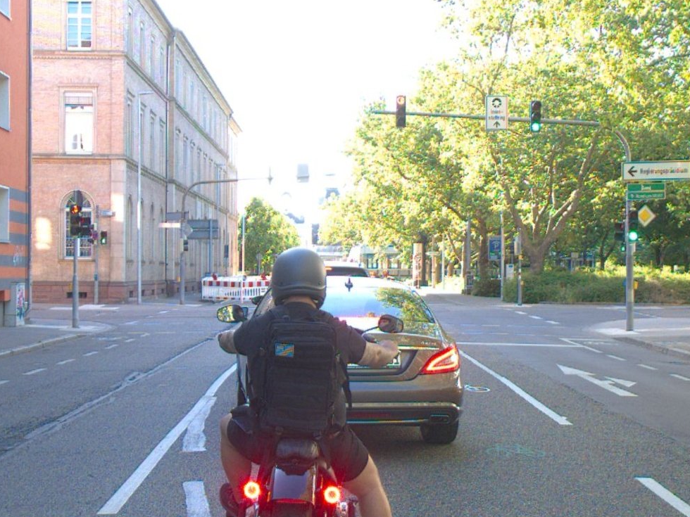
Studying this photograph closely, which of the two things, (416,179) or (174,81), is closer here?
(174,81)

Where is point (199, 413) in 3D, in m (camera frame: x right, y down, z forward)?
(-1.57, 1.60, 12.31)

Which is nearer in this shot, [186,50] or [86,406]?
[86,406]

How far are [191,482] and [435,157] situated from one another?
61.7 m

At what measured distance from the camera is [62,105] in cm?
4830

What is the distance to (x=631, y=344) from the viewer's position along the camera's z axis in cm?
2549

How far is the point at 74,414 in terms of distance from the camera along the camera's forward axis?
12.5 metres

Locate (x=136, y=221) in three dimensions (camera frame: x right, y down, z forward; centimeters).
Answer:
(-940, -160, 5131)

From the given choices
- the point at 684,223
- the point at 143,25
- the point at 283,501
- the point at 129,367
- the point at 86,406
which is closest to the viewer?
the point at 283,501

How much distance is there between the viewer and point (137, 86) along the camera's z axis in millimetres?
51647

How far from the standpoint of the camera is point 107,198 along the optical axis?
48.3 meters

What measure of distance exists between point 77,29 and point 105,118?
8487 millimetres

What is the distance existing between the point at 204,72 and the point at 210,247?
38.7 ft

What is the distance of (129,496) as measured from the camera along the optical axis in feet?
25.7

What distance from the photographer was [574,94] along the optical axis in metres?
49.6

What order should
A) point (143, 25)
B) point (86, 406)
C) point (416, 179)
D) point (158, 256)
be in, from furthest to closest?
point (416, 179), point (158, 256), point (143, 25), point (86, 406)

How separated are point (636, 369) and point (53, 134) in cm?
3501

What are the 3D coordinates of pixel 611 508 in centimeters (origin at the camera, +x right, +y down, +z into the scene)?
(175, 157, 743)

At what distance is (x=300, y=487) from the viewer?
4555 millimetres

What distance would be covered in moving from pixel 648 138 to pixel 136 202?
75.1ft

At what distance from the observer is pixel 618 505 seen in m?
7.60

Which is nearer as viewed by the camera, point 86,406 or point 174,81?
point 86,406

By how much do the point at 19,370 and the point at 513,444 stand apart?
10.4m
